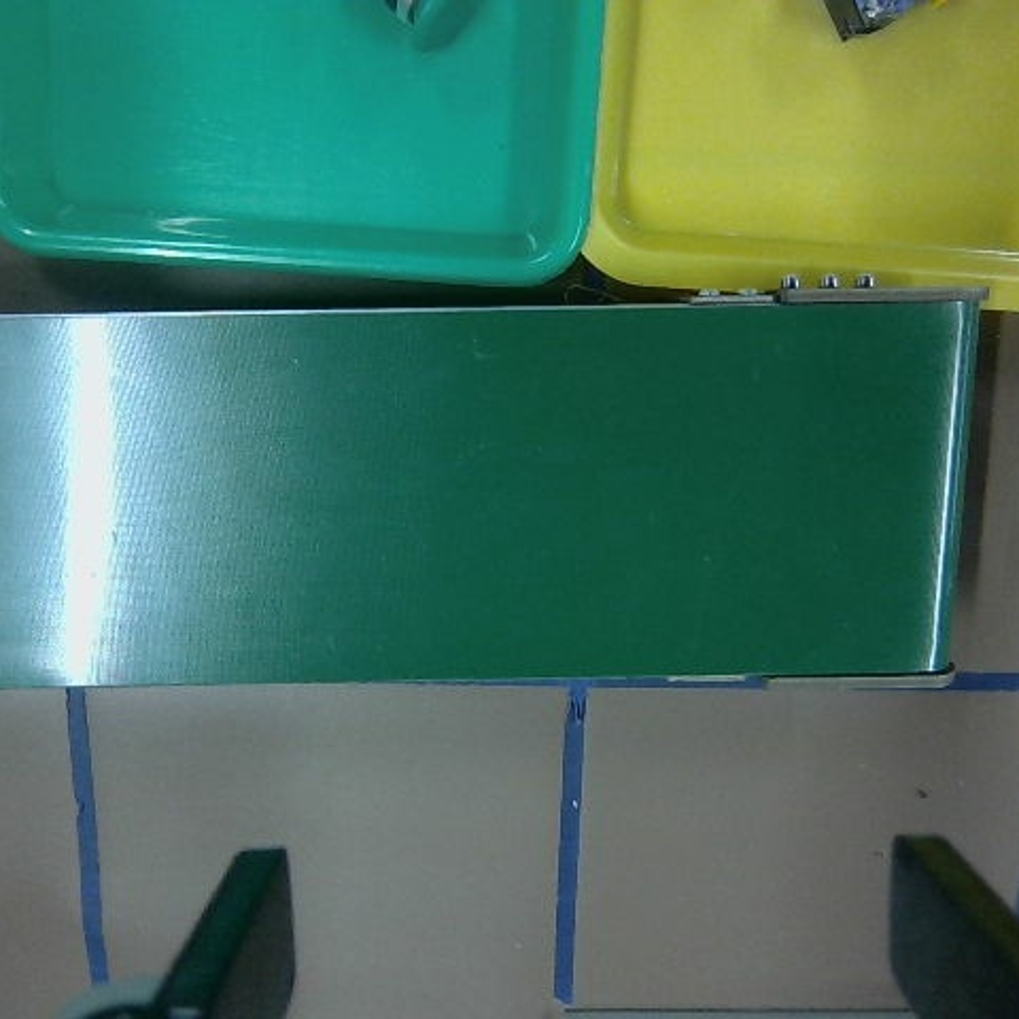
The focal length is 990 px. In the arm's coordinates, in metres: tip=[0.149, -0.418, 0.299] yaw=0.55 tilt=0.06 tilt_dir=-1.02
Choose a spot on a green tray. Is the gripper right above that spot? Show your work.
Green tray: pixel (245, 132)
Spot straight below the gripper: (542, 554)
Error right in the picture: about -0.121 m
Error up in the picture: about 0.174 m
Picture right, in the arm's axes = (cos(yaw), sin(yaw)) = (cos(0.55), sin(0.55)) = (0.853, 0.523)
Picture up, in the arm's axes = (-sin(yaw), cos(yaw)) = (-0.523, 0.853)
Move = error right * picture right + error up * picture up = -0.121 * (0.853, 0.523) + 0.174 * (-0.523, 0.853) = (-0.194, 0.085) m
Target = tip + move = (0.149, -0.418) + (-0.194, 0.085) = (-0.045, -0.333) m
Distance to move = sqrt((-0.194)^2 + 0.085^2) = 0.212 m
Lined up (within 0.02 m)? 0.212 >= 0.02, so no
